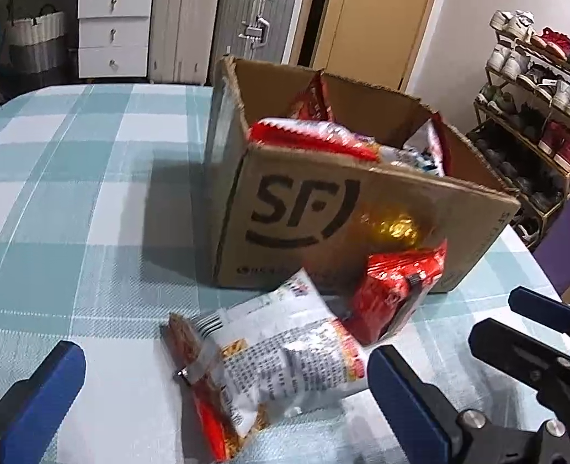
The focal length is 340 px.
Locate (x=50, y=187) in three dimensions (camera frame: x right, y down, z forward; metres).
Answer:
(-0.255, -0.053, 0.309)

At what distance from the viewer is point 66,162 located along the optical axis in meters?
0.348

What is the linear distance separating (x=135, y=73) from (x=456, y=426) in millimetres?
2274

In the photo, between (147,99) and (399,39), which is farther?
(399,39)

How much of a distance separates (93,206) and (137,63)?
6.385 ft

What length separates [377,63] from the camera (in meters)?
2.855

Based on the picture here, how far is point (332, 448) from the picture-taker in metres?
0.200

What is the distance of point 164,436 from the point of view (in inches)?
6.95

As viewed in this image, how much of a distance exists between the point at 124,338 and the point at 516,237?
631mm

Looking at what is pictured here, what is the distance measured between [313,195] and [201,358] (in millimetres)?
123

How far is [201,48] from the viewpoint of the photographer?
6.184ft

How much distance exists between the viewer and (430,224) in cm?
25.6

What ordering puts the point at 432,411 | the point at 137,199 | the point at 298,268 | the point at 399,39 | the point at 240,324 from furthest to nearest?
the point at 399,39 > the point at 137,199 > the point at 298,268 > the point at 240,324 > the point at 432,411

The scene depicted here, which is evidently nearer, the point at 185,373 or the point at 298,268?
the point at 185,373

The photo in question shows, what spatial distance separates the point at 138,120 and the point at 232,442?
1.498 feet

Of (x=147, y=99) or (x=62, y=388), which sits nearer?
(x=62, y=388)

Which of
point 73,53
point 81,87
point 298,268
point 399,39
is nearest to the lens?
point 298,268

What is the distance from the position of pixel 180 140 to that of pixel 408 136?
30.9 cm

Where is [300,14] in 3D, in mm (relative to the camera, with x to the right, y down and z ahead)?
(204, -1818, 2453)

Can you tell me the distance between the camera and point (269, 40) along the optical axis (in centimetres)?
196.2

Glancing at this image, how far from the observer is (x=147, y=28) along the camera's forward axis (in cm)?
167.8

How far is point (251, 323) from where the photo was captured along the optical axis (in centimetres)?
19.2

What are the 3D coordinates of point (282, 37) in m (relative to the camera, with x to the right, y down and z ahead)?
(0.029, -1.263, 1.973)
